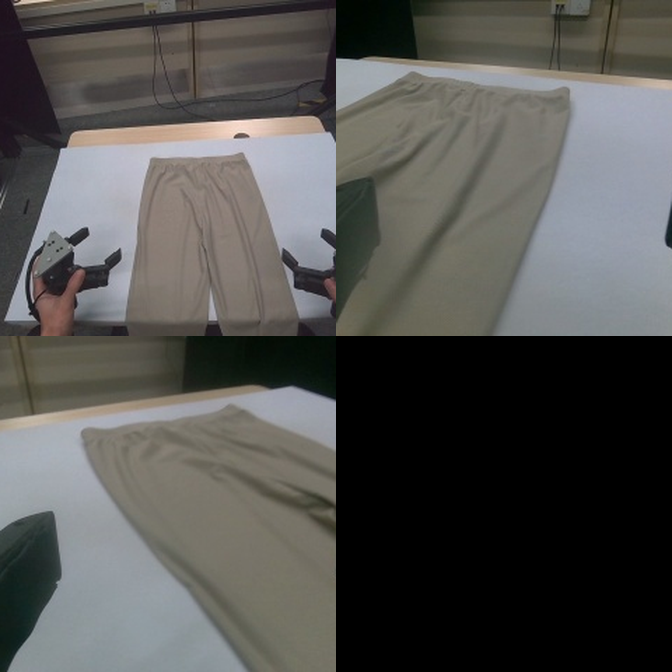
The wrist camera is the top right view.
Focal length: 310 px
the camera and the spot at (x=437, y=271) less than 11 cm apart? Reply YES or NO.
NO
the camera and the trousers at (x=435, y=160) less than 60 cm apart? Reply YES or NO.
YES
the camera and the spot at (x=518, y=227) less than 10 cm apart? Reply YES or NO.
NO
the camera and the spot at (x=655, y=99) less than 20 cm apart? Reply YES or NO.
NO
